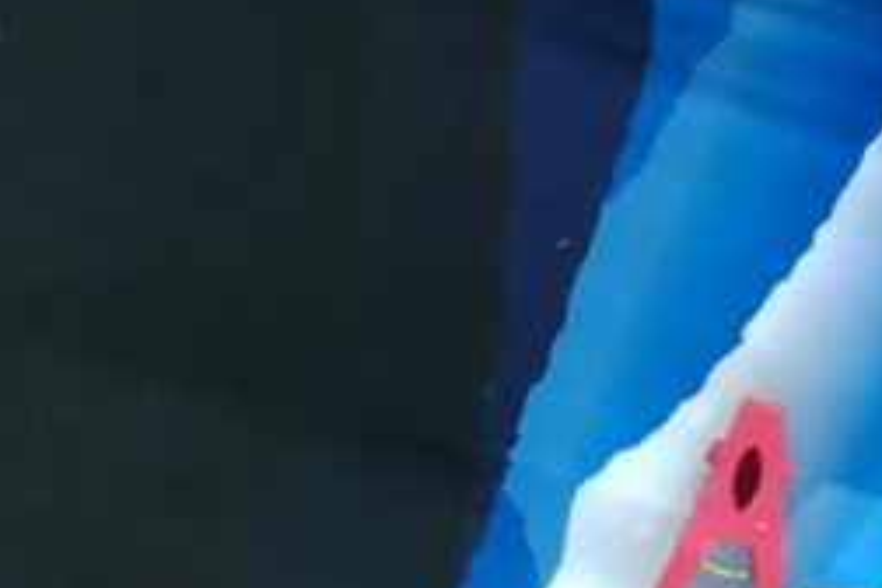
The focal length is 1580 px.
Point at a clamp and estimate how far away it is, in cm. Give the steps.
Position in the image: (722, 530)
Edges: (686, 523), (787, 564)
Size in pixels = sqrt((787 - 686)^2 + (564 - 523)^2) = 109 px
True size: about 2.0 cm
Depth = focal length * true size / size in pixels = 1580 * 2.0 / 109 = 29.0 cm
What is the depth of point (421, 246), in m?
0.315
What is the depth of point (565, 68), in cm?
32.2
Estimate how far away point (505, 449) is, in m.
0.306
